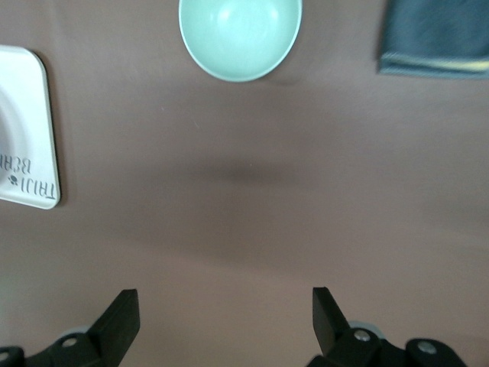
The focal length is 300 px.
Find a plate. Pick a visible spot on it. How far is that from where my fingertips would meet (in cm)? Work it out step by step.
Where the fingertips would meet: at (226, 292), depth ≈ 16.4 cm
Plate: at (29, 183), depth ≈ 53.0 cm
Forward = object depth − fingertip depth = 53.0 − 16.4 = 36.6 cm
Right of the fingertips ≈ -38.2 cm
Down from the fingertips ≈ -6.3 cm
Total distance = √(forward² + right² + down²) = √(36.6² + (-38.2)² + (-6.3)²) = 53.3 cm
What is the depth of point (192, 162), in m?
0.44
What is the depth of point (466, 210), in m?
0.36
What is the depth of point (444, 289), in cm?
40.1
